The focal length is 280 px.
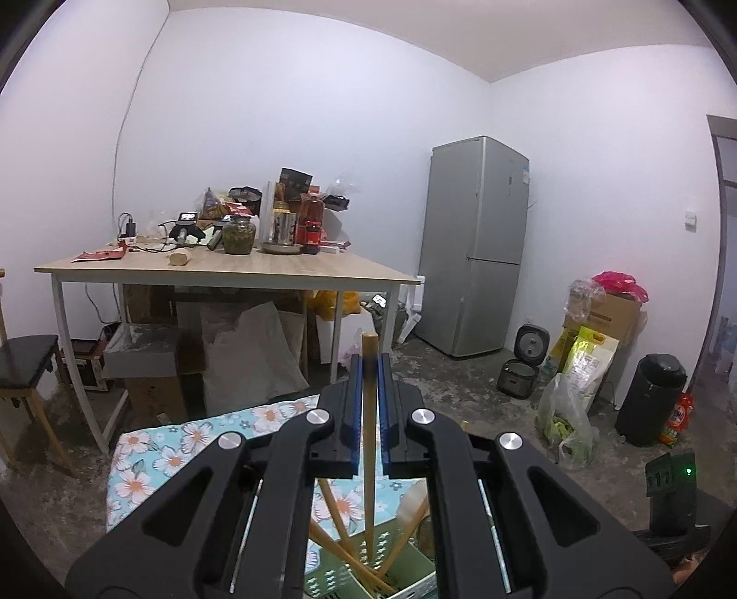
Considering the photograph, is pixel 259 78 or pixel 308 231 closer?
pixel 308 231

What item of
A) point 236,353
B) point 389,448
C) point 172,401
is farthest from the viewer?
point 236,353

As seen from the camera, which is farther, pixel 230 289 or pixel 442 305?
pixel 442 305

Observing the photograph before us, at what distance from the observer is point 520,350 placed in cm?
164.2

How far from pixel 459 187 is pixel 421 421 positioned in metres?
2.10

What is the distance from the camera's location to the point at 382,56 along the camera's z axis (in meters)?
1.82

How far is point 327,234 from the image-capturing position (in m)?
2.04

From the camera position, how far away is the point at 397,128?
2.03m

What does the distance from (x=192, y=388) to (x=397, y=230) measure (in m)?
1.86

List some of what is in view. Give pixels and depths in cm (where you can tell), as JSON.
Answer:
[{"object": "grey fridge", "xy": [479, 248], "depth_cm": 181.3}, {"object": "green utensil holder", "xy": [406, 583]}, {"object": "black bin", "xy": [654, 396]}, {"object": "wooden table", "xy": [277, 269], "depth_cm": 74.5}, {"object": "wooden chopstick", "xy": [370, 415]}, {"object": "rice cooker", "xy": [523, 369], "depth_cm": 154.7}]

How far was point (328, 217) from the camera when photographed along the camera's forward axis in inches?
79.21

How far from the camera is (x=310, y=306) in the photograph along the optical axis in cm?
175.3

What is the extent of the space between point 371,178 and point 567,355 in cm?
188.1

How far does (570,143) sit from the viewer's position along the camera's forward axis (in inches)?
61.70

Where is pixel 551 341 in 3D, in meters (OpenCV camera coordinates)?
(1.402, 0.374, 1.845)

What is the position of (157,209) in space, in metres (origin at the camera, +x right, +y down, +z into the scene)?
(-1.467, -0.576, 1.486)

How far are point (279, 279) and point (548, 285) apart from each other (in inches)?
79.05

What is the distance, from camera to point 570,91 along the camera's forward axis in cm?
144.5
